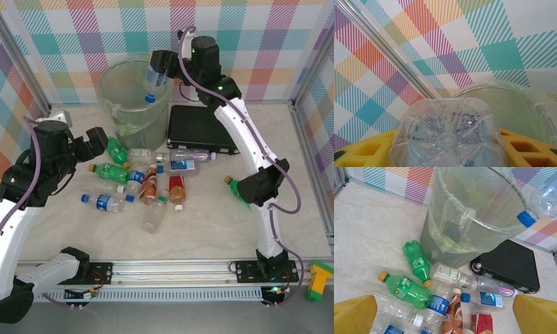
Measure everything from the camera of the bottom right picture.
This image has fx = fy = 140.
Is the bin seen at (449,219) less than 9 centimetres from the gripper's fingertips? Answer in JSON.
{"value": false}
If the hand keeps moving straight where it points, how far until the fingertips are level with the bottles seen at (409,290) (cm)? Answer in JSON.
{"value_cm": 21.9}
What left-right shift would put the TCP in line with the bottles seen at (409,290) (cm)? Answer in JSON. Count left as positive.
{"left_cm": 9.4}
